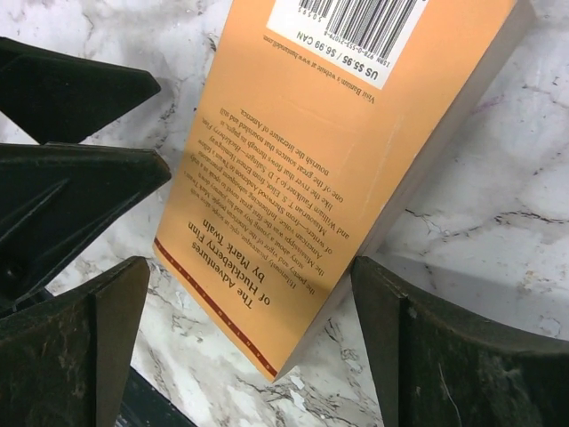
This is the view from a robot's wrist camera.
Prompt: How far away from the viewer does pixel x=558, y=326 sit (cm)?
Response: 13.0cm

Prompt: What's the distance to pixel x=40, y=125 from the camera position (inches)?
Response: 8.0in

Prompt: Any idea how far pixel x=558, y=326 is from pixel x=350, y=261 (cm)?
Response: 7.0cm

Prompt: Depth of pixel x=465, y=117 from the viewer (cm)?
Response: 13.5cm

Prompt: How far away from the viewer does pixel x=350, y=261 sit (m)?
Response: 0.147m

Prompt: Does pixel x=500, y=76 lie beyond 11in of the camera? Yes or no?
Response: No

